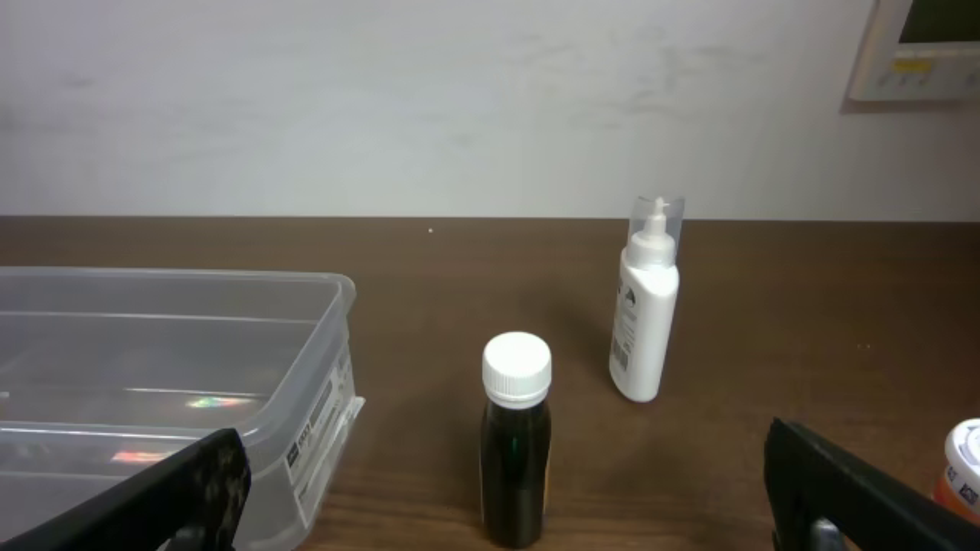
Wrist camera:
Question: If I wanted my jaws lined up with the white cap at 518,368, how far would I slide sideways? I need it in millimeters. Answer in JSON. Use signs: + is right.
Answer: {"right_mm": 13}

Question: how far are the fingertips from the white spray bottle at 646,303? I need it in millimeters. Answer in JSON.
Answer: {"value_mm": 226}

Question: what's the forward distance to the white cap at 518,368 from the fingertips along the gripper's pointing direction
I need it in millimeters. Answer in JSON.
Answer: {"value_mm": 99}

